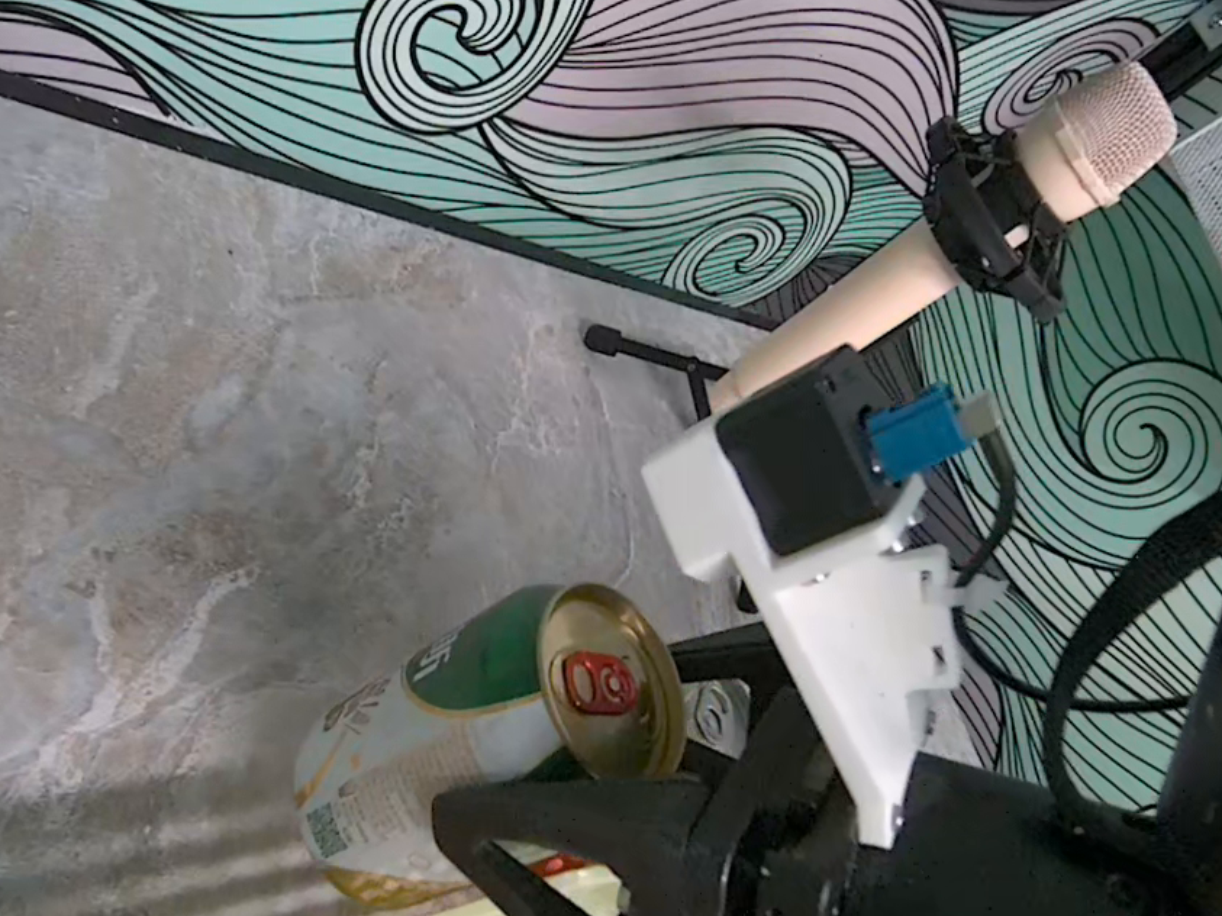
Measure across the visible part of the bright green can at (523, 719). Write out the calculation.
Physical span: about 12.2 cm
Endpoints: (304, 837), (664, 644)
Span in pixels = sqrt((664 - 304)^2 + (837 - 644)^2) = 408 px
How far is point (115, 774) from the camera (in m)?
0.31
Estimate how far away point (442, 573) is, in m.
0.45
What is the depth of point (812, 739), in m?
0.23
